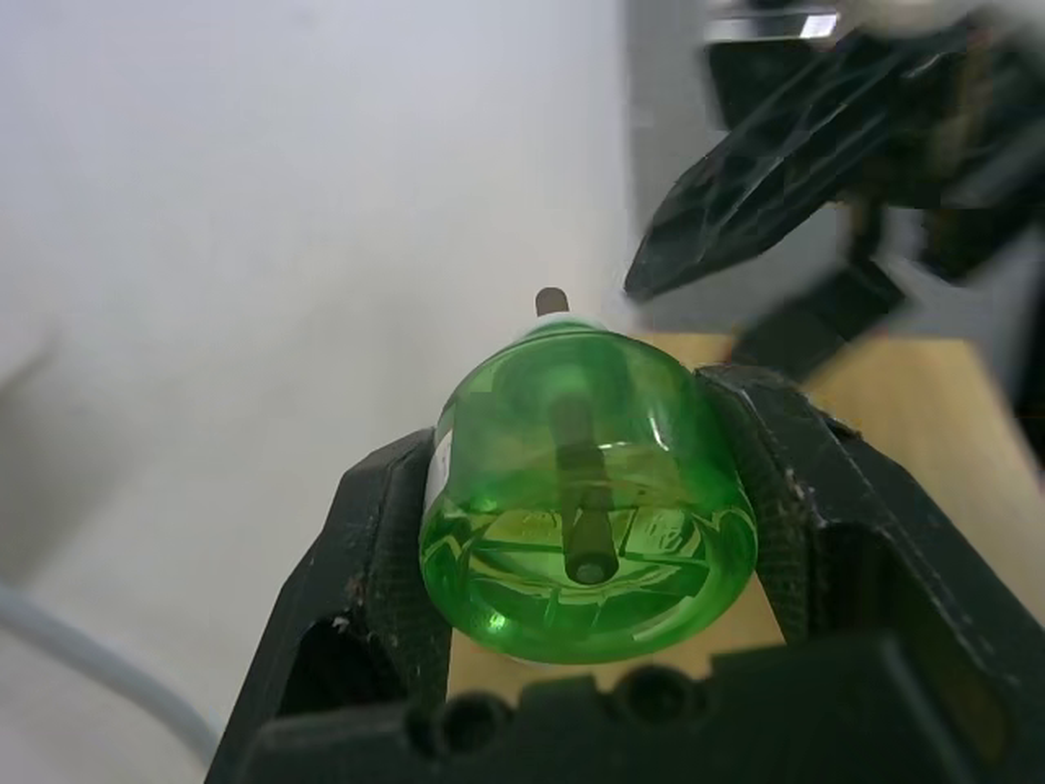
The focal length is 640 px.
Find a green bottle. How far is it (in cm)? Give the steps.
Position in the image: (590, 523)
Edges: (440, 420), (737, 595)
Size in pixels = sqrt((737 - 440)^2 + (595 - 420)^2) = 345 px
Actual size: about 4.7 cm
Distance = focal length * actual size / size in pixels = 640 * 4.7 / 345 = 8.7 cm
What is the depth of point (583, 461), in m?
0.077
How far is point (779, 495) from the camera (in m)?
0.072
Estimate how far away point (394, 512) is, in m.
0.079
